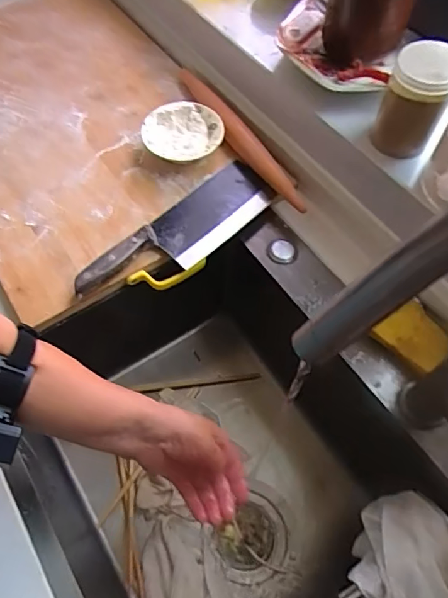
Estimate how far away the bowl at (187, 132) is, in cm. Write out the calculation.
Edges: (139, 133), (224, 133)
Real size ≈ 12.0 cm
Apparent size = 224 - 139 = 85 px
Focal length ≈ 490 px
Depth = focal length * real size / apparent size = 490 * 12.0 / 85 = 69.2 cm
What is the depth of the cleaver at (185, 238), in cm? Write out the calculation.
Edges: (77, 297), (253, 172)
Real size ≈ 27.1 cm
Apparent size = sqrt((253 - 77)^2 + (297 - 172)^2) = 216 px
Depth = focal length * real size / apparent size = 490 * 27.1 / 216 = 61.5 cm
